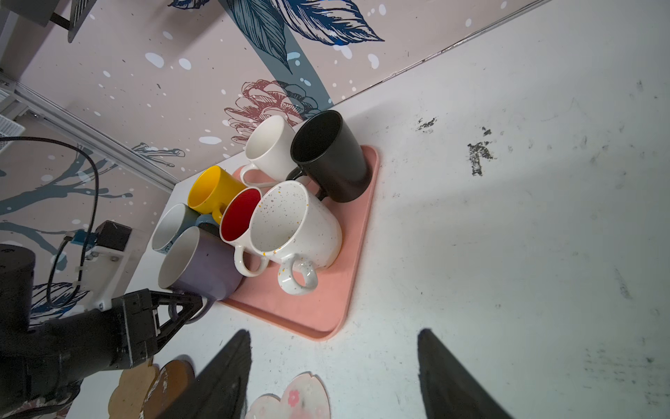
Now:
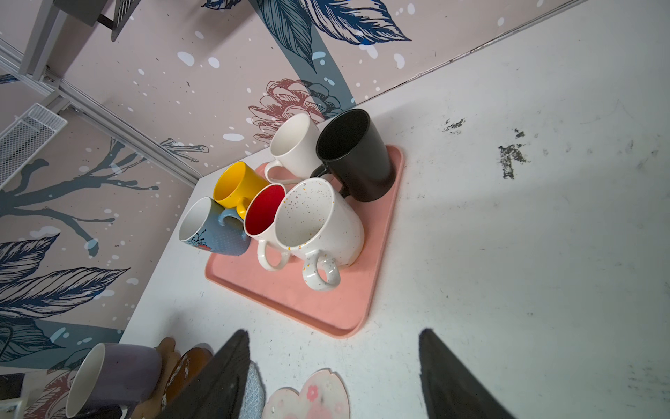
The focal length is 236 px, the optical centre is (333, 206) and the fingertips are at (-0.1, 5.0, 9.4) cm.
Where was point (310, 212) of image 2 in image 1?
[287, 215]
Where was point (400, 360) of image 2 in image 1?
[378, 358]
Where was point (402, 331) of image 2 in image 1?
[380, 330]
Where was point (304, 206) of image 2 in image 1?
[280, 210]
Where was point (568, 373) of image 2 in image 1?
[533, 360]
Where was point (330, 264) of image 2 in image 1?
[307, 267]
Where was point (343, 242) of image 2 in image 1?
[320, 244]
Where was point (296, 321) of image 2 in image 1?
[276, 326]
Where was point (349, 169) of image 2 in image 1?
[325, 170]
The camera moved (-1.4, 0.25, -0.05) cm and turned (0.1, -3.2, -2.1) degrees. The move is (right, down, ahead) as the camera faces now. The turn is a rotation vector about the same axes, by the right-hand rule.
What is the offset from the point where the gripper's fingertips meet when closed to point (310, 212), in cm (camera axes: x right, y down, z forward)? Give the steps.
In image 1: (287, 215)
Lens distortion: small
Without the rotation = (287, 215) rotated by (-0.1, 3.2, 2.1) degrees = (300, 214)
Disparity in x = 300 - 310 = -10 px
Pixels from centre = 300 - 333 = -33 px
Depth = (focal length * move right - pixels from centre * move ahead) / disparity = (236 * (-1.4) - (-33) * (-0.05)) / (-10) = (-330.4 - 1.65) / (-10) = -332.05 / (-10) = 33.2 cm
Right of the camera = (x - centre x) * depth / focal length = (310 - 333) * 33.2 / 236 = -3.2 cm
Down from the camera = (y - centre y) * depth / focal length = (212 - 206) * 33.2 / 236 = 0.8 cm
Offset = (right, down, depth) - fingertips = (-3.2, 0.8, 33.2) - (-0.1, 5.0, 9.4) = (-3.1, -4.2, 23.8) cm
Between the fingers? no
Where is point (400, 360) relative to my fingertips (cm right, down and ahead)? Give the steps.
In image 1: (378, 358)
Lens distortion: small
Without the rotation = (378, 358) rotated by (-0.1, 3.2, 2.1) degrees = (386, 362)
Disparity in x = 386 - 400 = -14 px
Pixels from centre = 386 - 333 = 53 px
Depth = (focal length * move right - pixels from centre * move ahead) / disparity = (236 * (-1.4) - 53 * (-0.05)) / (-14) = (-330.4 - (-2.65)) / (-14) = -327.75 / (-14) = 23.4 cm
Right of the camera ≈ 6.6 cm
Down from the camera ≈ 14.4 cm
Offset = (right, down, depth) - fingertips = (6.6, 14.4, 23.4) - (-0.1, 5.0, 9.4) = (6.7, 9.4, 14.0) cm
Between the fingers? no
